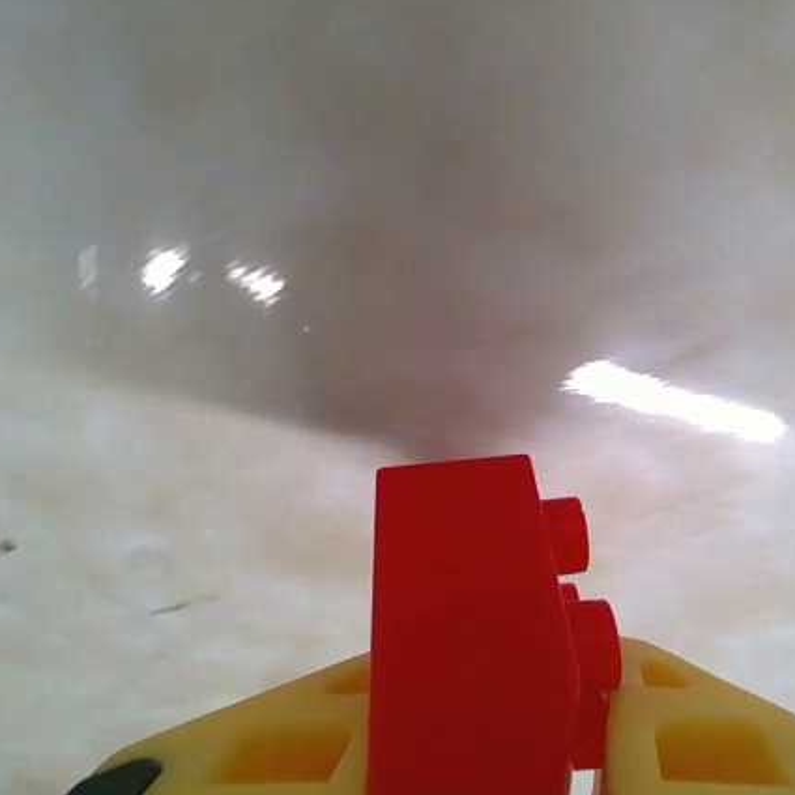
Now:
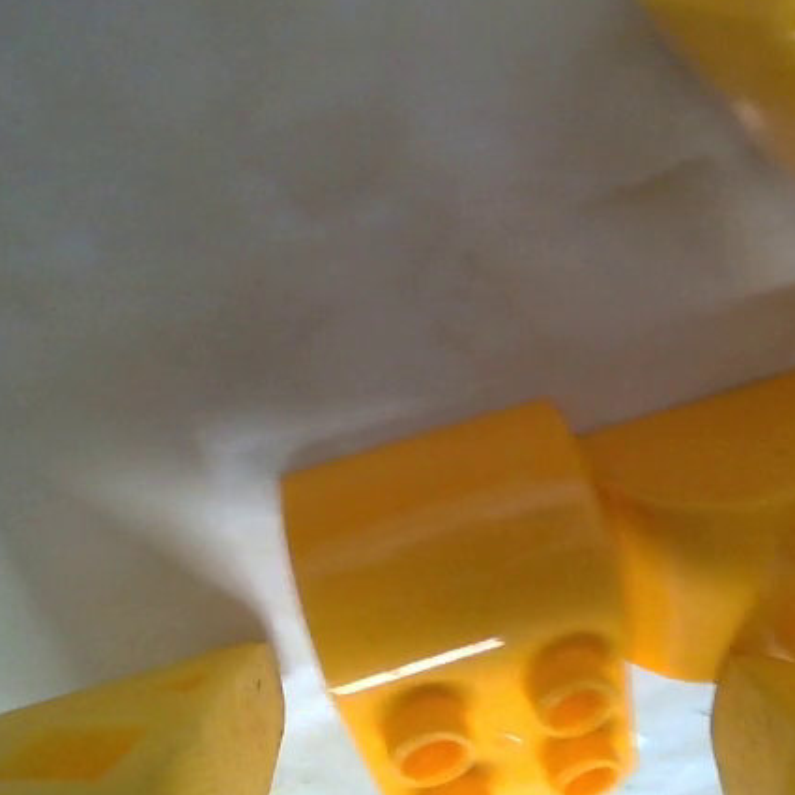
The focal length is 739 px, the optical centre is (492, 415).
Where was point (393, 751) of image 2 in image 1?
out of view
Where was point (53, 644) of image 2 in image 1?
out of view
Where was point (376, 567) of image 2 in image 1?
out of view
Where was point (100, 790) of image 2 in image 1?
on the gripper
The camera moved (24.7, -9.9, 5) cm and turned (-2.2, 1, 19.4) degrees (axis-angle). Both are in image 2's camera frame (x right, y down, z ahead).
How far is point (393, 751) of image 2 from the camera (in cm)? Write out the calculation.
In image 1: out of view, so can't triangulate
Depth by eye ≈ 7.5 cm
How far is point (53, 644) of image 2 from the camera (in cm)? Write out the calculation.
In image 1: out of view, so can't triangulate
Depth by eye ≈ 8.4 cm
